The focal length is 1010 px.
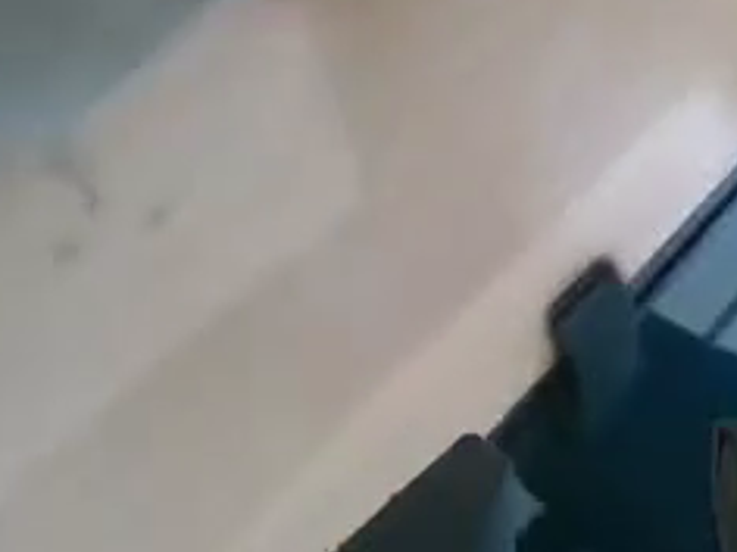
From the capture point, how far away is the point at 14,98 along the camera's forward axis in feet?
0.343

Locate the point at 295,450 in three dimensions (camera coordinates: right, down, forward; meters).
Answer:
(-0.014, 0.036, 0.212)

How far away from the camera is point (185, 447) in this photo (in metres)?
0.191

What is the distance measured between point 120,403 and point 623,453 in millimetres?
166

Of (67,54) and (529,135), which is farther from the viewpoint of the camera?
(529,135)

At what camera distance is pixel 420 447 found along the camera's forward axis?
24.3 centimetres

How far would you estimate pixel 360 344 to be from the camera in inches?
8.42

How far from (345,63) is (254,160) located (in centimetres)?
2.4

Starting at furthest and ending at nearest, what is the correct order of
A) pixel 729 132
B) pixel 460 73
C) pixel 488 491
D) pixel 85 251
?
1. pixel 729 132
2. pixel 460 73
3. pixel 85 251
4. pixel 488 491

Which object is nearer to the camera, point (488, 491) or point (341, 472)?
point (488, 491)

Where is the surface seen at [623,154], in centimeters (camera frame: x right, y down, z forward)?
(6.6, -3.2, 25.6)

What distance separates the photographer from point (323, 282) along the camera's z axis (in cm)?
20.0

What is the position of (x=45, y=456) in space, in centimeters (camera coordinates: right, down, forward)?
(-5.1, 2.9, 17.1)

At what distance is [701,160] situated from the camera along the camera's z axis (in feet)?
0.929

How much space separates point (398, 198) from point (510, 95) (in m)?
0.037

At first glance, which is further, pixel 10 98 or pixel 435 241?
pixel 435 241

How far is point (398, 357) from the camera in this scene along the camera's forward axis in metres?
0.225

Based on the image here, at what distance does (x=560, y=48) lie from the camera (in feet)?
0.740

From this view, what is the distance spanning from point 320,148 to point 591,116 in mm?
86

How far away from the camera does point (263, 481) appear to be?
21.0cm

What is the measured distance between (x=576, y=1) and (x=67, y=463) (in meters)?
0.142

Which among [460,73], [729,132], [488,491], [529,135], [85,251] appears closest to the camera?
[488,491]

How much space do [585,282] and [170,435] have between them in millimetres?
120
